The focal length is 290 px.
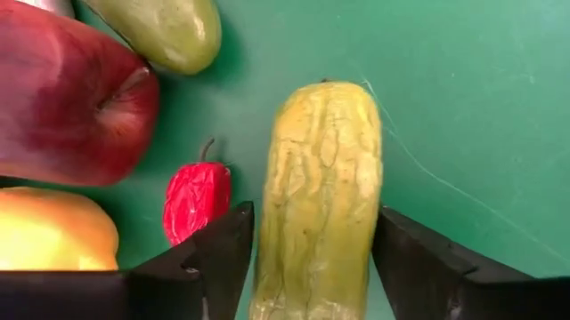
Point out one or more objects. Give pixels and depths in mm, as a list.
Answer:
- red apple [72,98]: 90 mm
- yellow-green cucumber [321,196]: 87 mm
- small red pepper [197,199]: 113 mm

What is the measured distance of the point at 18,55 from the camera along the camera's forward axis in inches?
3.34

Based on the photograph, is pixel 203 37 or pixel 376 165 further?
pixel 203 37

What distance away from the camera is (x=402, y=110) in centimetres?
12.0

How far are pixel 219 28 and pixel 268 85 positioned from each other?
0.030m

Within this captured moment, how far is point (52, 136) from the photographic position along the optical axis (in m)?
0.088

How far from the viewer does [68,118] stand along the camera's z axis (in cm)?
9.0

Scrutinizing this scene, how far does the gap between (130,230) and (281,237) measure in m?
0.089

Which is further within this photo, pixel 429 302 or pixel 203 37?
pixel 203 37

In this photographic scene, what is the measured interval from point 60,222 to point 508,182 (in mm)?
178

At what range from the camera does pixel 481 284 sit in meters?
0.052

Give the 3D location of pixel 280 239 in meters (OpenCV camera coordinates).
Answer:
(-0.002, 0.024, 0.089)

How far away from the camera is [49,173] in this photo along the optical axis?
9.5 cm

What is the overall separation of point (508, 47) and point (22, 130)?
6.84 inches

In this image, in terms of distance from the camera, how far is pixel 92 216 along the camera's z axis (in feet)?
0.400

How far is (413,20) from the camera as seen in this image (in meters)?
0.119

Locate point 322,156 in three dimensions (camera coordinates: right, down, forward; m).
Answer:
(0.011, -0.002, 0.088)

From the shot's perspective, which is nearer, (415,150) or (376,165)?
(376,165)
